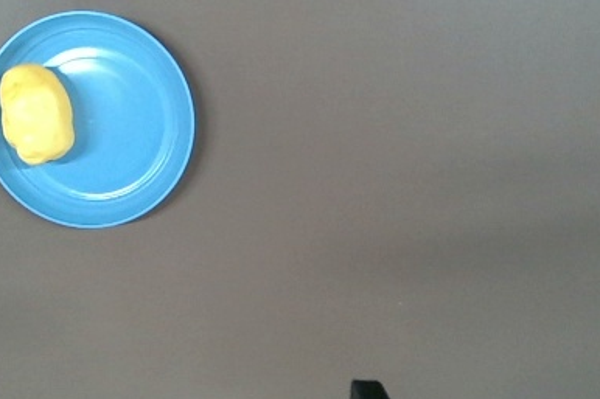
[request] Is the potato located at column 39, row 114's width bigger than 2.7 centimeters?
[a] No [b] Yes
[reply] b
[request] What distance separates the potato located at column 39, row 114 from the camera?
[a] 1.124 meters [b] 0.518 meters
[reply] b
